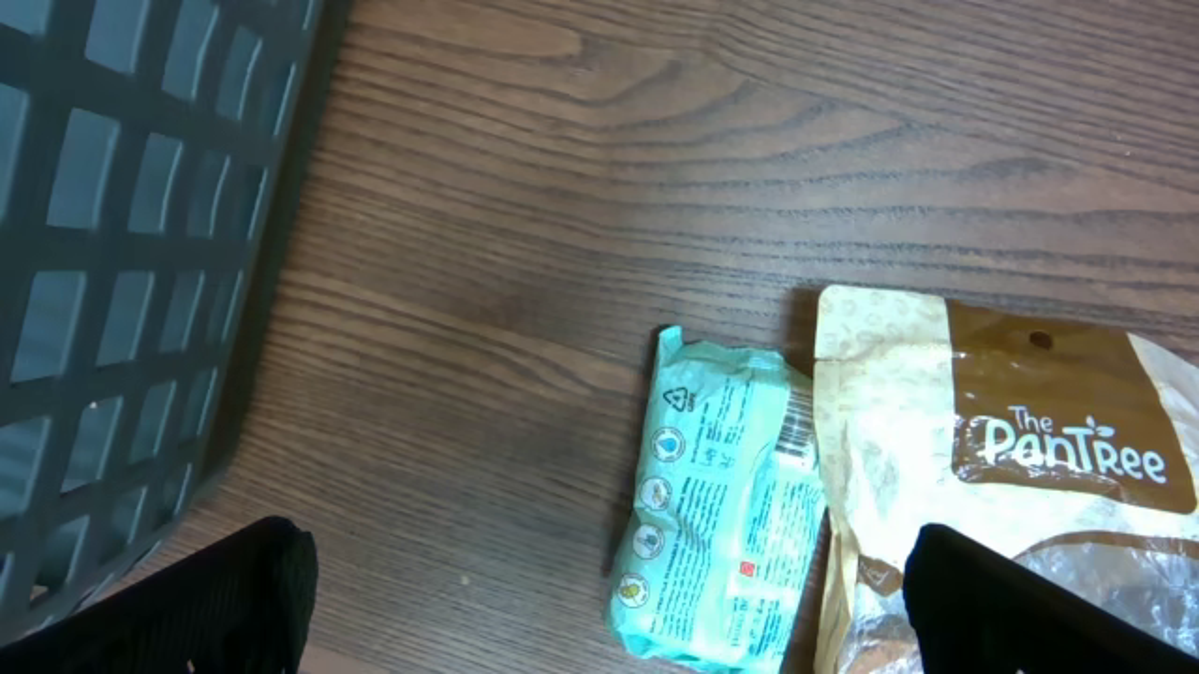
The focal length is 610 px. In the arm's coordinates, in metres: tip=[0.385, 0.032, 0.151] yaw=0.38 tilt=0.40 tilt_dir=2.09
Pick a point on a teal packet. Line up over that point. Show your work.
Teal packet: at (718, 545)
Spot straight below the gripper: (621, 399)
Gap right in the image ≈ 0.038 m
Gap up in the image ≈ -0.051 m
Image right, in the arm's axes = (cos(yaw), sin(yaw)) = (cos(0.38), sin(0.38)) = (0.929, 0.371)
Image up, in the arm's axes = (-sin(yaw), cos(yaw)) = (-0.371, 0.929)
Move = gap right × image right + gap up × image up = 0.038 × (0.929, 0.371) + (-0.051) × (-0.371, 0.929) = (0.054, -0.033) m
New position = tip + move = (0.385, 0.032) + (0.054, -0.033) = (0.439, -0.001) m
Distance to move = √(0.054² + (-0.033)²) = 0.063 m
Lined up before moving (within 0.02 m)? 0.063 ≥ 0.02, so no
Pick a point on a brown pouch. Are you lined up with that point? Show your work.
Brown pouch: at (1008, 422)
Spot straight below the gripper: (621, 399)
Gap right in the image ≈ 0.129 m
Gap up in the image ≈ 0.001 m
Image right, in the arm's axes = (cos(yaw), sin(yaw)) = (cos(0.38), sin(0.38)) = (0.929, 0.371)
Image up, in the arm's axes = (-sin(yaw), cos(yaw)) = (-0.371, 0.929)
Move = gap right × image right + gap up × image up = 0.129 × (0.929, 0.371) + 0.001 × (-0.371, 0.929) = (0.119, 0.049) m
New position = tip + move = (0.385, 0.032) + (0.119, 0.049) = (0.504, 0.081) m
Distance to move = √(0.119² + 0.049²) = 0.129 m
Lined up (within 0.02 m)? 0.129 ≥ 0.02, so no
